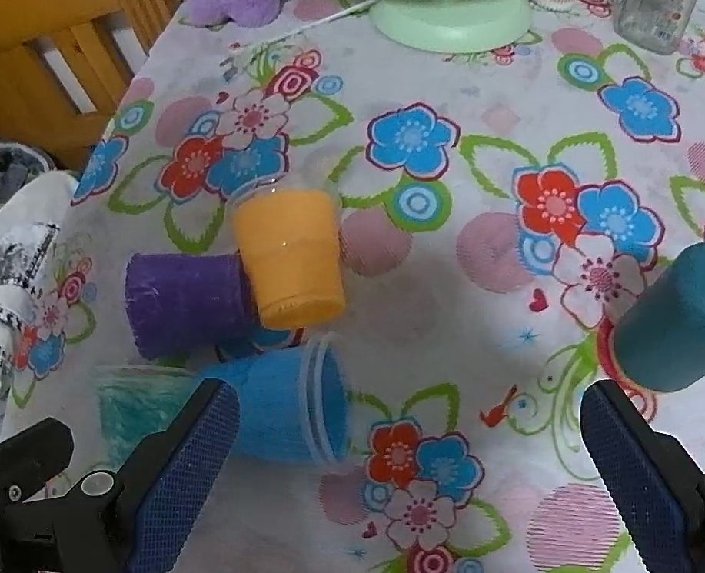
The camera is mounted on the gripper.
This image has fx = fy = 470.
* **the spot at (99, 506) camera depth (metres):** 0.070
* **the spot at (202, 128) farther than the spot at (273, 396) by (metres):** 0.181
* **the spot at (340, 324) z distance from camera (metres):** 0.307
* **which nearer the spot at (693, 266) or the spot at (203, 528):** spot at (693, 266)
